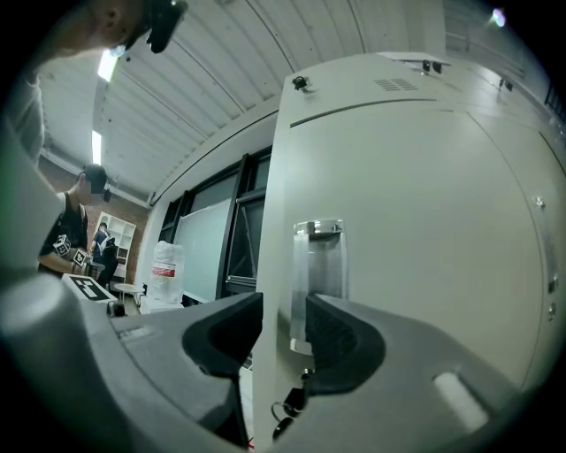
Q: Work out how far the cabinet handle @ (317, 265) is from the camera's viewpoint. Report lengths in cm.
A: Around 11.1 cm.
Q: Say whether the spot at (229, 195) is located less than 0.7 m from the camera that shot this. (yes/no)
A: No.
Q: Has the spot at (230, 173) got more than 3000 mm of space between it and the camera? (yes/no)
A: No.
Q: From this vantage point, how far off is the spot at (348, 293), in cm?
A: Around 9.2 cm.
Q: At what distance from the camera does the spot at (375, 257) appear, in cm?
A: Around 9.1 cm.
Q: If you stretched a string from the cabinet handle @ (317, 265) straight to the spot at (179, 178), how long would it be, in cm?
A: Around 291.4 cm.
